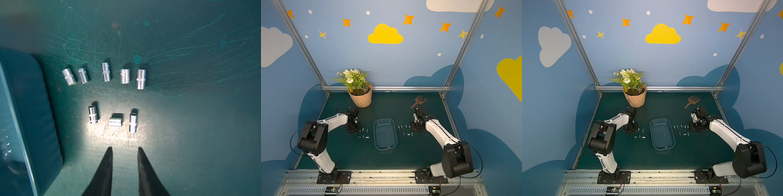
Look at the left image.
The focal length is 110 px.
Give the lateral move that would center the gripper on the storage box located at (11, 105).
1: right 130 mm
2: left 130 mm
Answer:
2
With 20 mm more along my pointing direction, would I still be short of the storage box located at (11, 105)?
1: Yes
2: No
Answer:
1
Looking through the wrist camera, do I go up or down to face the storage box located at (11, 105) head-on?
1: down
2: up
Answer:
2
